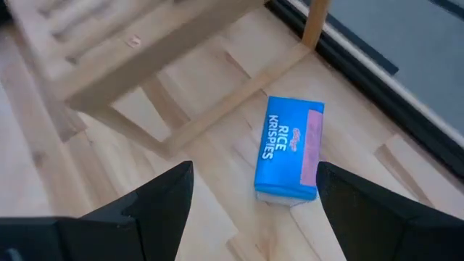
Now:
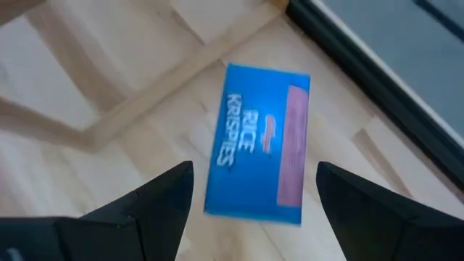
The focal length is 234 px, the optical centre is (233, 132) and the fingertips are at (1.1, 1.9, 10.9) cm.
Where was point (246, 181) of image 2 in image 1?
[279, 169]
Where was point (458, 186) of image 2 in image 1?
out of view
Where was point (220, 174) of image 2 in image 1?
[264, 164]
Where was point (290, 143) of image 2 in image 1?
[309, 145]
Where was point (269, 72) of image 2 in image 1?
[296, 101]
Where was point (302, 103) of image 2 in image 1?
[318, 120]
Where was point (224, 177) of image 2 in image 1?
[265, 166]
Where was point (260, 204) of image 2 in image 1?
[288, 184]
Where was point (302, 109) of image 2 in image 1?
[318, 124]
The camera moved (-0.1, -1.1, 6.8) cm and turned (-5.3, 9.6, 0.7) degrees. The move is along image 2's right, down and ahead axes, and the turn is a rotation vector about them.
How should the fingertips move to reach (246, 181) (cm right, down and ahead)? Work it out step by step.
Same point in image 1: (279, 169)
Lens distortion: small
With the camera's turn undone = (279, 169) rotated by (5.3, -9.6, -0.7) degrees = (239, 146)
Shift in y = 146 - 181 = -35 px
Pixels from centre = 146 - 132 = 14 px
Depth = (focal length · move down - pixels from centre · move ahead) / shift = (234 · (-1.1) - 14 · 6.8) / (-35) = (-257.4 - 95.2) / (-35) = -352.6 / (-35) = 10.1 cm
Right of the camera = (x - centre x) · depth / focal length = (246 - 233) · 10.1 / 234 = 0.6 cm
Down from the camera = (y - centre y) · depth / focal length = (181 - 132) · 10.1 / 234 = 2.1 cm
Offset = (right, down, depth) - fingertips = (0.6, 2.1, 10.1) - (1.1, 1.9, 10.9) = (-0.5, 0.2, -0.8) cm
If I closed now, would that point be between the fingertips? yes
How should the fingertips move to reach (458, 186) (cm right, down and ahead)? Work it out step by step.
Same point in image 1: out of view, so can't triangulate
Depth by eye ≈ 23.5 cm
Right of the camera ≈ 22.9 cm
Down from the camera ≈ 5.6 cm
Offset = (right, down, depth) - fingertips = (22.9, 5.6, 23.5) - (1.1, 1.9, 10.9) = (21.8, 3.7, 12.6) cm
If I closed now, would that point be between the fingertips? no
